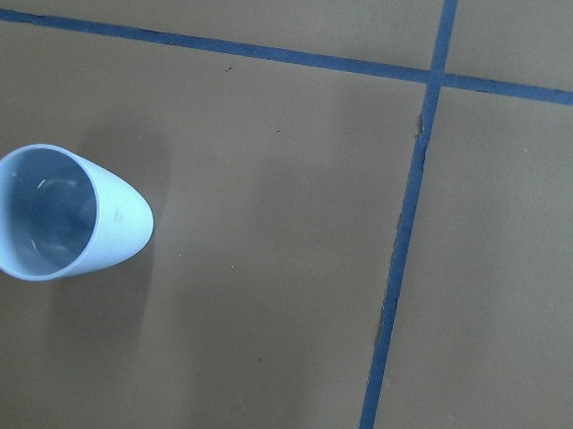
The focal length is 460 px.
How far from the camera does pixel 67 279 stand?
36.5 centimetres

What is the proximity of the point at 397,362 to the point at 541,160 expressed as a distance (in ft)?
0.591

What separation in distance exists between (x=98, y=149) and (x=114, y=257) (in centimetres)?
11.4

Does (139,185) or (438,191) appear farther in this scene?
(139,185)

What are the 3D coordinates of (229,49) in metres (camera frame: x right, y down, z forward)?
(-0.045, -0.131, 0.364)

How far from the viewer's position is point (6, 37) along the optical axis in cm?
38.8

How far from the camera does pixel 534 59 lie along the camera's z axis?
1.108 ft

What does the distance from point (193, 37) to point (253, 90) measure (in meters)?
0.067

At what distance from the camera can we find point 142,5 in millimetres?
377

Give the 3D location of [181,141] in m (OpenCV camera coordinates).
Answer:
(-0.083, -0.058, 0.363)

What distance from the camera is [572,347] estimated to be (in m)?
0.319

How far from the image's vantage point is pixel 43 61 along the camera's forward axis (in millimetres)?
382

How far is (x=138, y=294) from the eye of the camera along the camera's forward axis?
0.357 meters

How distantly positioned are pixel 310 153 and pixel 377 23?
112mm

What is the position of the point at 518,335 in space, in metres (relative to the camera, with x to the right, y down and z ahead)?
(0.165, 0.086, 0.324)

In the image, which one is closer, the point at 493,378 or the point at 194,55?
the point at 493,378

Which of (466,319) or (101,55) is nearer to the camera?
(466,319)

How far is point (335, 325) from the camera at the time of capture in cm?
33.8

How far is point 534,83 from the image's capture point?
33.6 centimetres

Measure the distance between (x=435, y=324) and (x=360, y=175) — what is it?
0.122 m

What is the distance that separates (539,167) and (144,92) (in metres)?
0.307
